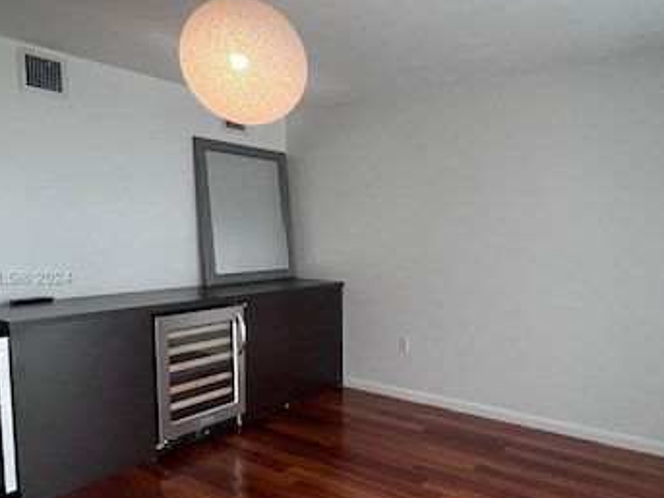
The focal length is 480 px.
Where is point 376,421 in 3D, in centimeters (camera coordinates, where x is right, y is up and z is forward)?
(34, -123, 337)

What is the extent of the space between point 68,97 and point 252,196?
133cm

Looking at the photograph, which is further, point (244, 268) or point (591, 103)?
point (244, 268)

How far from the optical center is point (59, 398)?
8.99ft

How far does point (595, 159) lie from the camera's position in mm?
2729

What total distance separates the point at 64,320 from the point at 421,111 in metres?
2.55

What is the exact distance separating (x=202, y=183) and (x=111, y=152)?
0.61 metres

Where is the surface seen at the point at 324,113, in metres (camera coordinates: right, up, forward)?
(0.00, 1.13, 4.27)

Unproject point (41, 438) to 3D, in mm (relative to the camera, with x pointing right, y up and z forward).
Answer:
(-1346, -937, 2677)

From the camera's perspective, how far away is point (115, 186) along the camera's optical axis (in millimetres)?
3621

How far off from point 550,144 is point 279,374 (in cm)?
251

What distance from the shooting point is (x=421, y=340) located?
367cm

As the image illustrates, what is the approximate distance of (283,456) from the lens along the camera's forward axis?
2942 millimetres

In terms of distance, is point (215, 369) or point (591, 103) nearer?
point (591, 103)

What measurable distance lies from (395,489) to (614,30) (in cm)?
265

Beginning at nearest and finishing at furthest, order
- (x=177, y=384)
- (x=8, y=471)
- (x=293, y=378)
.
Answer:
1. (x=8, y=471)
2. (x=177, y=384)
3. (x=293, y=378)

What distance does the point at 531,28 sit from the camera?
239 cm

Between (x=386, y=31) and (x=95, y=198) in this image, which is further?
(x=95, y=198)

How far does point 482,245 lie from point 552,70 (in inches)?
48.0

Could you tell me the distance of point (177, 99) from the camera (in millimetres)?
3912

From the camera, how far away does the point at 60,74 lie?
340cm

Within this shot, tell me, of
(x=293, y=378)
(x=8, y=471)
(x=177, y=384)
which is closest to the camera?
(x=8, y=471)

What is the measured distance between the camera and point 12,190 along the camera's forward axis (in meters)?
3.21
